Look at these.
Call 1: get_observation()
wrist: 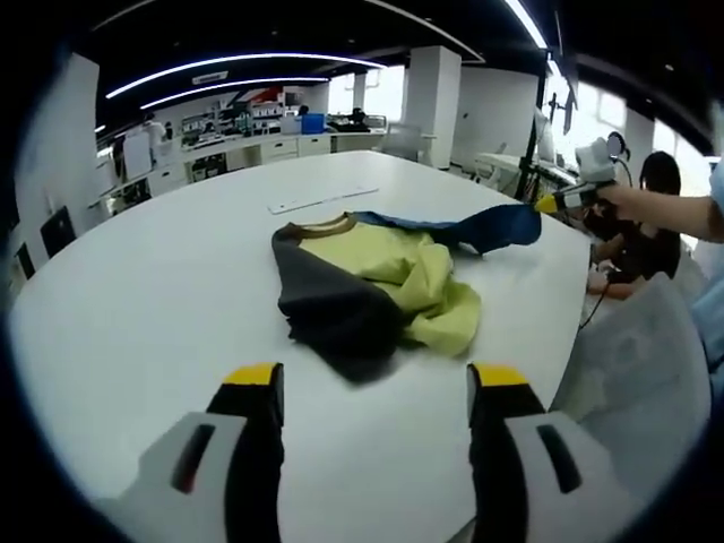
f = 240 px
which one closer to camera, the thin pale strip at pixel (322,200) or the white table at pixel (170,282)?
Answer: The white table.
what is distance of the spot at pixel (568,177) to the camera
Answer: 700 millimetres.
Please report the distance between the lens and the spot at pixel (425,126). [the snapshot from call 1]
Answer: 3805 millimetres.
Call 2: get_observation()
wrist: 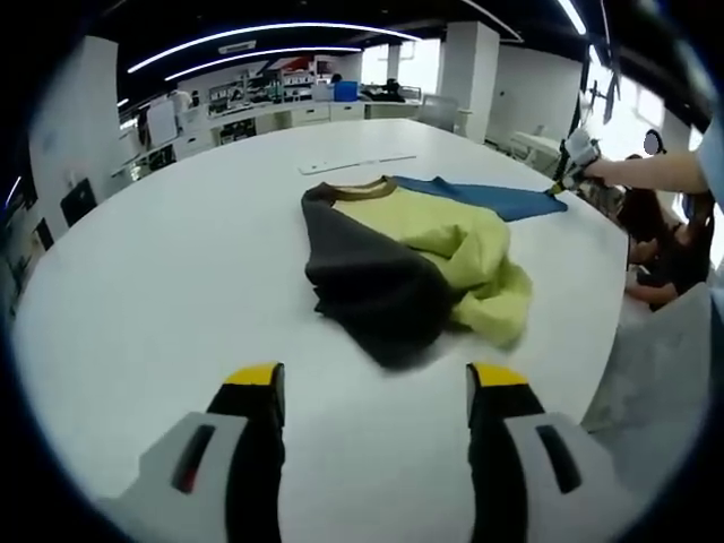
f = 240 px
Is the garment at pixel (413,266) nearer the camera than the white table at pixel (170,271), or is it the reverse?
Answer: The garment.
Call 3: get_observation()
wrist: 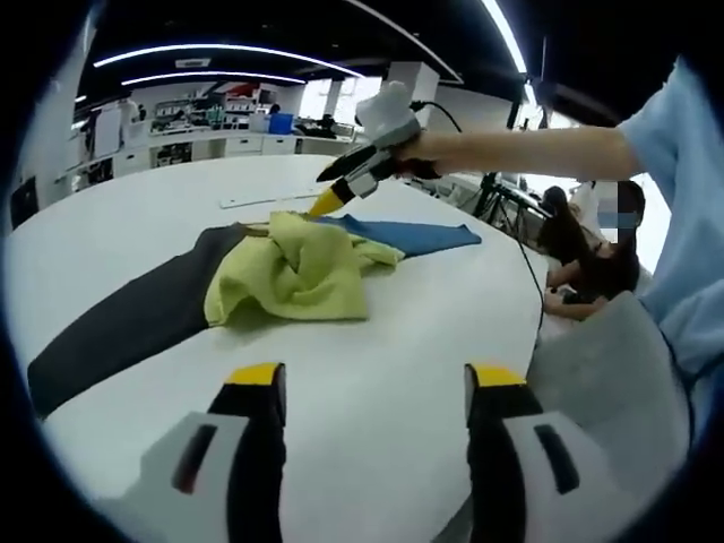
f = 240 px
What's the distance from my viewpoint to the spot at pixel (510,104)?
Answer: 3382 millimetres.
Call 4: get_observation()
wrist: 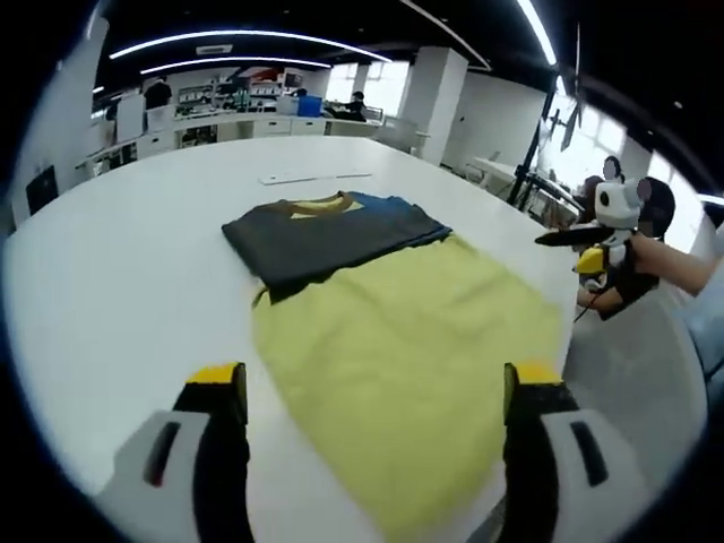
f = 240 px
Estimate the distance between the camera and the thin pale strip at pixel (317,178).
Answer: 501 millimetres.
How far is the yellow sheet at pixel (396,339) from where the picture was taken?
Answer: 206 millimetres.
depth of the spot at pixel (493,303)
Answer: 274 millimetres.
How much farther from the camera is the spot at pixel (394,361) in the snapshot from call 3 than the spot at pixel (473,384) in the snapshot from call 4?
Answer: 40 millimetres.
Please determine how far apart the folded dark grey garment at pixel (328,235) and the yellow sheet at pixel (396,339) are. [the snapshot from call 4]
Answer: 167 millimetres.
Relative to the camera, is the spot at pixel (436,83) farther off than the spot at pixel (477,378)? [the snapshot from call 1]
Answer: Yes.
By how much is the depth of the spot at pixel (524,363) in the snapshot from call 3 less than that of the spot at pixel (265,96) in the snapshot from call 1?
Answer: 4724 millimetres.
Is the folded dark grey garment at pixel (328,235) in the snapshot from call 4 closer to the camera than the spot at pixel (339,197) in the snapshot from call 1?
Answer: Yes.
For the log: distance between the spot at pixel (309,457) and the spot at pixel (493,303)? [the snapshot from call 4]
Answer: 264 millimetres.
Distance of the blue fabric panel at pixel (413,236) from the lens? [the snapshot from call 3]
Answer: 479 millimetres.
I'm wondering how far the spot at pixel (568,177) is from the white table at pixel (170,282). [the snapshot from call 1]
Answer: 1288 millimetres.
